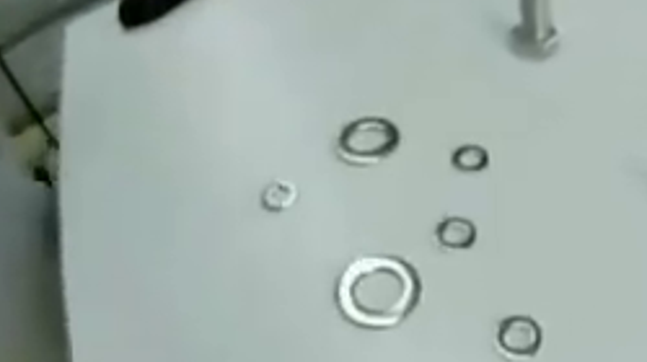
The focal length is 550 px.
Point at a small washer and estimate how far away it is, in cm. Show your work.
Position in the image: (376, 319)
Opposite edges: (337, 292), (417, 292)
Apparent size = 417 − 337 = 80 px
Real size ≈ 3.3 cm
Depth = focal length × real size ÷ apparent size = 550 × 3.3 ÷ 80 = 22.7 cm
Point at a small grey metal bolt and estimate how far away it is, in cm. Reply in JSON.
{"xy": [537, 34], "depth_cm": 31.3}
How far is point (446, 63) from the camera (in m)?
0.33
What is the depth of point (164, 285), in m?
0.24
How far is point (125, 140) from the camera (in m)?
0.34
